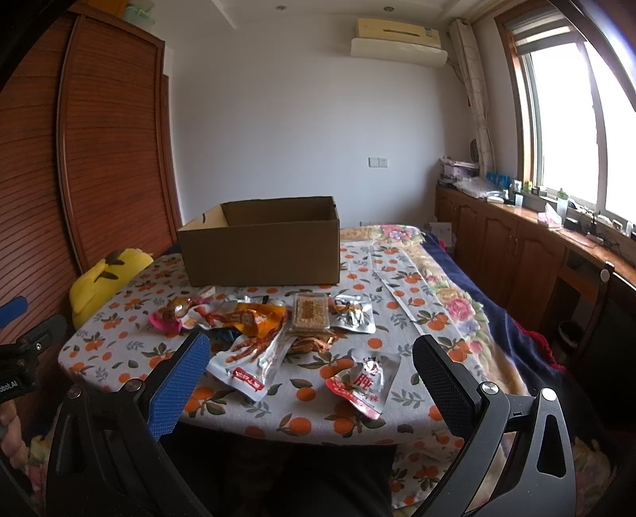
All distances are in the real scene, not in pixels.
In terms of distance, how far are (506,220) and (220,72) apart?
257.7 centimetres

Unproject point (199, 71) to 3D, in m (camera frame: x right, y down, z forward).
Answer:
(-1.063, -1.832, 1.621)

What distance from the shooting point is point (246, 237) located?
0.408 metres

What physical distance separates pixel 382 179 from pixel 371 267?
1.824 meters

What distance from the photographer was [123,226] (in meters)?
0.853

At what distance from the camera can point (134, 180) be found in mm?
909

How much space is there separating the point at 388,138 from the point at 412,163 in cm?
32.1

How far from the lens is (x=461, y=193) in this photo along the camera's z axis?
1631 millimetres

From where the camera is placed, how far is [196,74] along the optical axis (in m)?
1.630

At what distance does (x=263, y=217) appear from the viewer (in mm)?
627

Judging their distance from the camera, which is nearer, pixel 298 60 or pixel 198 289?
pixel 198 289

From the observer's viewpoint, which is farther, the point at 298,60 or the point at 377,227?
the point at 298,60

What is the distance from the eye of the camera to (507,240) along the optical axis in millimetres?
1118

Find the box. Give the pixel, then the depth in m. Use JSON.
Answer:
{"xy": [262, 249], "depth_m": 0.418}

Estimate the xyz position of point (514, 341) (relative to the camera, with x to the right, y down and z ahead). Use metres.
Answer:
(0.621, 0.237, 0.529)

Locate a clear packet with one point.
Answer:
(254, 362)

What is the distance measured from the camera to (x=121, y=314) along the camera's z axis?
36.9 cm

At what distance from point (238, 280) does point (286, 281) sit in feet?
0.300

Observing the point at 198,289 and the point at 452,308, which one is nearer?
the point at 198,289
